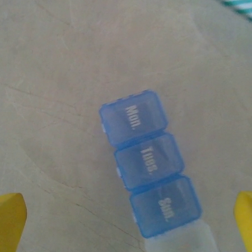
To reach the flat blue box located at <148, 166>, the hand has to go right.
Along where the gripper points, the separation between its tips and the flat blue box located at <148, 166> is 4.1 centimetres.
